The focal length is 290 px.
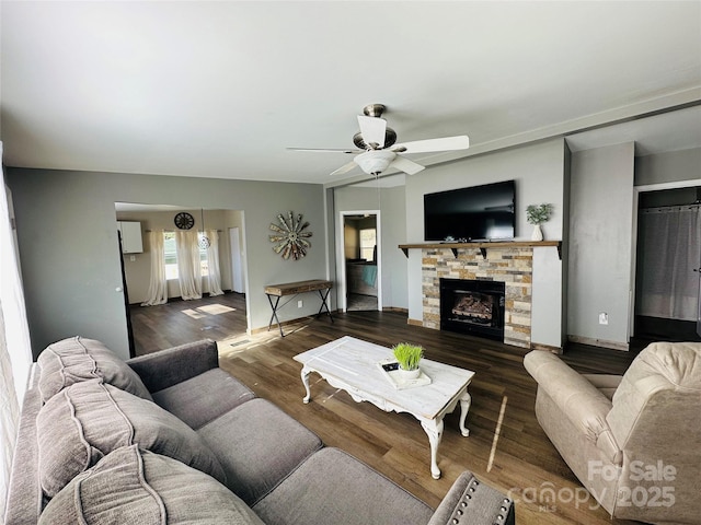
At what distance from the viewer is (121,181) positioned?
12.2ft

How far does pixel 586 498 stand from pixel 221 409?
2131 mm

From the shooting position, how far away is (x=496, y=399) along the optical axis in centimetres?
254

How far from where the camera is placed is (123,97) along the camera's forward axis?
6.25ft

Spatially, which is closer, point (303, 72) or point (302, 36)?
point (302, 36)

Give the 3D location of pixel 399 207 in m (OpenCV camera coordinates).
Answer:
(0.92, -1.04, 5.50)

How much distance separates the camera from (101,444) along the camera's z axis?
911mm

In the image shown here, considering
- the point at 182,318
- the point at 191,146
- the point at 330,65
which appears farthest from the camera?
the point at 182,318

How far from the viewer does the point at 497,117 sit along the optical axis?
2.56 metres

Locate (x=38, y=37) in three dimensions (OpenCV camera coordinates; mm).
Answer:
(-1416, -1023, 1331)

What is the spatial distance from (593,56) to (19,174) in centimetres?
524

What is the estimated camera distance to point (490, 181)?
376cm

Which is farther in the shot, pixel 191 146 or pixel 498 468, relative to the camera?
pixel 191 146

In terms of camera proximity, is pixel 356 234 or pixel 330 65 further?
pixel 356 234

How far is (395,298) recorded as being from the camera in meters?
5.77

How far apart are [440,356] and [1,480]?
3.40 metres

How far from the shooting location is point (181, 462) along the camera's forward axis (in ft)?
3.35

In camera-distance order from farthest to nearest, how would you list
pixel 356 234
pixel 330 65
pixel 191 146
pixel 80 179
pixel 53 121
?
pixel 356 234 > pixel 80 179 > pixel 191 146 > pixel 53 121 > pixel 330 65

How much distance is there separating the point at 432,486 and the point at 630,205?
3723 mm

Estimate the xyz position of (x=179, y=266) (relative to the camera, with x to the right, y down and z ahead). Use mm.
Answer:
(-4372, 98, 7469)

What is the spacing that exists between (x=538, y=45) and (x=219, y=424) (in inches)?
107

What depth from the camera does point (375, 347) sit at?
9.09 ft

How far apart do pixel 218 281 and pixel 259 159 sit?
5.51 m
